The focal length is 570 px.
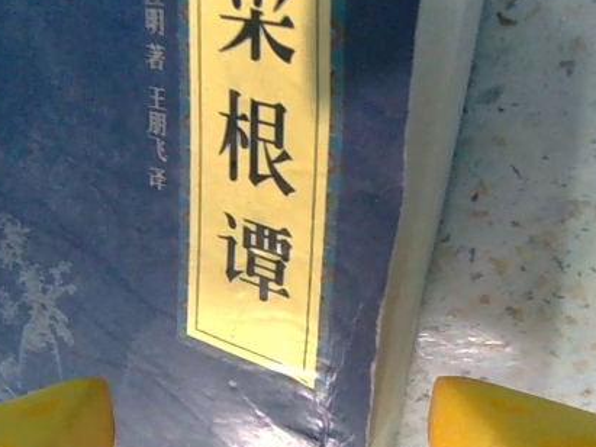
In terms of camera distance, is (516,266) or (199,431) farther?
(199,431)

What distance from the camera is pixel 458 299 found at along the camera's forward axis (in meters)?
0.112

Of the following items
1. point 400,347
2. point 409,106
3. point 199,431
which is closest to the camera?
point 409,106

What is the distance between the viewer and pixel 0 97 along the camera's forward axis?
0.432 ft

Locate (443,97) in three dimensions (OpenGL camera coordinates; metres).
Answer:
(0.024, 0.021, -0.094)

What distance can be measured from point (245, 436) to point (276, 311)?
37mm

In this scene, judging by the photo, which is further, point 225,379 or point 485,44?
point 225,379

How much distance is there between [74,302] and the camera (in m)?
0.138

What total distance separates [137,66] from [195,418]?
8.3cm

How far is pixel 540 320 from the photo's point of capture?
108 millimetres

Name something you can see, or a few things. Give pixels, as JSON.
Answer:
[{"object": "yellow title label", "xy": [260, 89]}]

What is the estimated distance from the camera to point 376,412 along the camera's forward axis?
11.3 cm

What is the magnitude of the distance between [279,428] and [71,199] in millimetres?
71

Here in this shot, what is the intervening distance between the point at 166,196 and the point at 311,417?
5.6 cm

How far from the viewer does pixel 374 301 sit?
4.13 inches

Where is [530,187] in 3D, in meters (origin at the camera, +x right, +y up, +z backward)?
(0.041, 0.006, -0.102)

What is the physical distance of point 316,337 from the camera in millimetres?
114

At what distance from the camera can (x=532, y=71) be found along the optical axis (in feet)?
0.317
